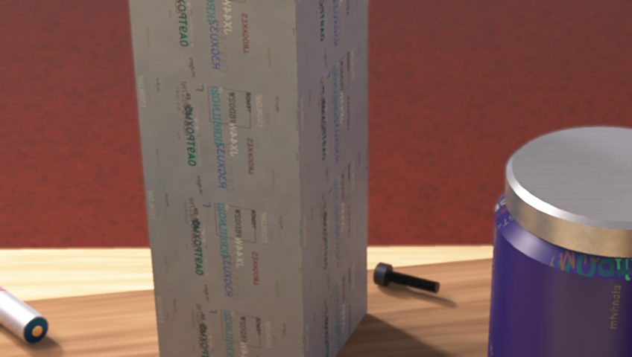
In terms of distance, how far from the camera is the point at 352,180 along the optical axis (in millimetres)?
587

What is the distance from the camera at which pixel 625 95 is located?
2936 mm

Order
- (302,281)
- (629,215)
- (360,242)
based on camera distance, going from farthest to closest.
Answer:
(360,242) → (302,281) → (629,215)

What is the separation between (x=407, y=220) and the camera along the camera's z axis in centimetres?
246.7

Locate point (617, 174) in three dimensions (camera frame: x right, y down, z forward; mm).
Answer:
(109, -1, 491)

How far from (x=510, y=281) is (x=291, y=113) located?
0.342 feet

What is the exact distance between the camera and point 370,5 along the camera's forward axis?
3449mm

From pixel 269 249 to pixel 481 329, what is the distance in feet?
0.419

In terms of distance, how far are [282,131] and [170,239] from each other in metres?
0.080

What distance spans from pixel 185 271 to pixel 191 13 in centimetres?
11.9

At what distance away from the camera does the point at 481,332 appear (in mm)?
623

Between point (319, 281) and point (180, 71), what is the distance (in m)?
0.109

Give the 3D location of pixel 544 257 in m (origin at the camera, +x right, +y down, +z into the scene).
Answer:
(0.080, 0.028, 0.476)

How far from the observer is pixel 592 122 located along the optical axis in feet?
9.252

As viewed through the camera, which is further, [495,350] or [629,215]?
[495,350]

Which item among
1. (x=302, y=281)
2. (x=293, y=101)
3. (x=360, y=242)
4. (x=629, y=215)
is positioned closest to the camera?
(x=629, y=215)

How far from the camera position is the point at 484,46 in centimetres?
319.6

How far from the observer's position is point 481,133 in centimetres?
278.2

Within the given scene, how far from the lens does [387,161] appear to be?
2.676 metres

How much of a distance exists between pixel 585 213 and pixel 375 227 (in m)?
1.983

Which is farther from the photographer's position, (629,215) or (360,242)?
(360,242)

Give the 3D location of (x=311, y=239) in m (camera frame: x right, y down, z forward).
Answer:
(-0.002, 0.025, 0.553)

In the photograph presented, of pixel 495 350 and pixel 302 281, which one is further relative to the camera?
pixel 302 281
